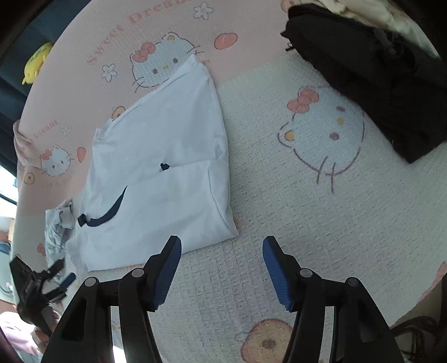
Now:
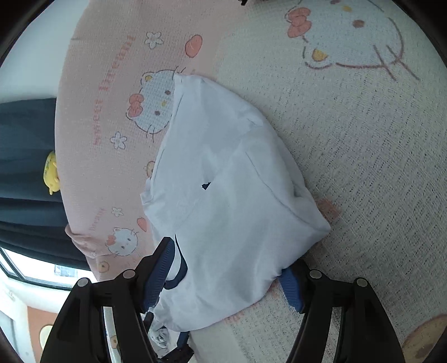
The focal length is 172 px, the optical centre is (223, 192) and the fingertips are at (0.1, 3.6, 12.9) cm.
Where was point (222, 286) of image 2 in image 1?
[143, 240]
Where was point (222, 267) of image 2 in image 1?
[150, 228]
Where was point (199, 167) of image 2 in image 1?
[164, 148]
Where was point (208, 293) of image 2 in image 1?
[127, 242]
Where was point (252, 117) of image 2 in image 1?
[220, 142]
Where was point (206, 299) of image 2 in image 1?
[123, 246]
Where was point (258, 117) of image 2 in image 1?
[224, 145]
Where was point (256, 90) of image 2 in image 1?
[236, 123]
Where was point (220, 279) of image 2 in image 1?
[144, 235]
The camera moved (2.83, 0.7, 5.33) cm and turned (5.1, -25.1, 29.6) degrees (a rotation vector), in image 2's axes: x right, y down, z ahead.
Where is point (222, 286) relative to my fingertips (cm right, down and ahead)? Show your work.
In image 1: (143, 240)
Lens distortion: too large to triangulate
Estimated depth ≈ 11.5 cm
Right of the camera ≈ -0.1 cm
Down from the camera ≈ 7.1 cm
Offset = (right, down, depth) − fingertips = (-0.1, 7.1, 11.5) − (0.1, 3.6, 12.9) = (-0.2, 3.5, -1.4) cm
Between the fingers? no
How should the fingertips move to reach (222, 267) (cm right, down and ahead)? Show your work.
In image 1: (150, 228)
Lens distortion: too large to triangulate
Estimated depth ≈ 11.4 cm
Right of the camera ≈ -0.1 cm
Down from the camera ≈ 5.4 cm
Offset = (right, down, depth) − fingertips = (-0.1, 5.4, 11.4) − (0.1, 3.6, 12.9) = (-0.2, 1.8, -1.5) cm
Between the fingers? maybe
